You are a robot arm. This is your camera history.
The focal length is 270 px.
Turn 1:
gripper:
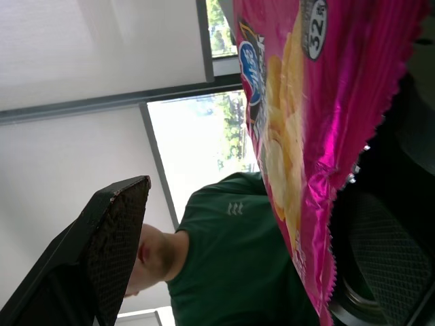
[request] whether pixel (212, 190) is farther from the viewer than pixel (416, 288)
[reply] yes
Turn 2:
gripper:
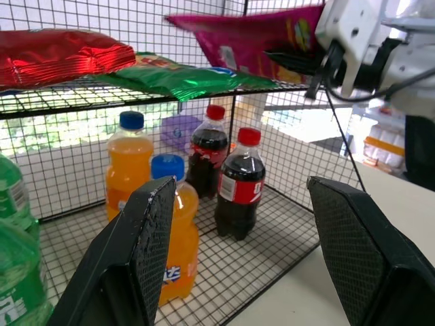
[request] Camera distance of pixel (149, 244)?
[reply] 2.8 in
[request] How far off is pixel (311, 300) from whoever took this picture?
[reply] 12.1 in
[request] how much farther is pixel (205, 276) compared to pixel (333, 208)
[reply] 9.5 in
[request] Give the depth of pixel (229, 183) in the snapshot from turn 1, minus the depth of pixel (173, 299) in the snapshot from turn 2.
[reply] 23.3 in
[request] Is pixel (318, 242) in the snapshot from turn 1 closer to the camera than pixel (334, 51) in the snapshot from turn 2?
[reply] yes
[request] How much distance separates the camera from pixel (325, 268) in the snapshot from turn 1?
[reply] 3.5 in
